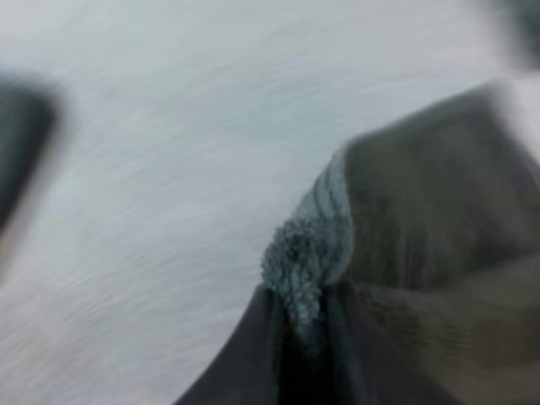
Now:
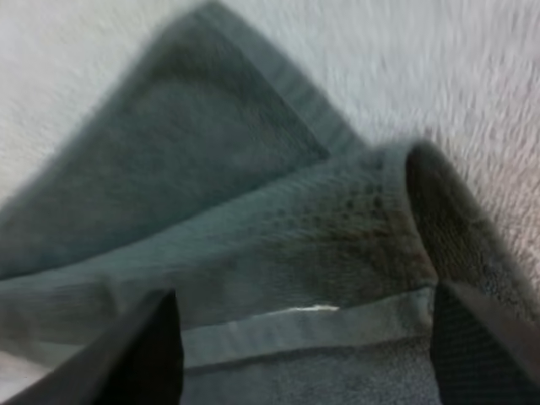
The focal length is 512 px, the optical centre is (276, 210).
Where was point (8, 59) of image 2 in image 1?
[102, 203]
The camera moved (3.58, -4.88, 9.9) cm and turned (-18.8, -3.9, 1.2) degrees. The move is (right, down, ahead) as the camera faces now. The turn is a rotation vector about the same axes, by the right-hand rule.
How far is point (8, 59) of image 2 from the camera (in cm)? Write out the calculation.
Same point in image 1: (102, 203)
Lens distortion: small
Without the rotation = (102, 203) rotated by (18.8, 3.9, -1.2) degrees = (129, 33)
Parallax in x = 129 - 8 = 121 px
Pixels from centre = 129 - 276 = -147 px
Depth = (focal length · move right - pixels from centre · move ahead) / parallax = (512 · 3.58 - (-147) · 9.9) / 121 = (1832.96 - (-1455.3)) / 121 = 3288.26 / 121 = 27.2 cm
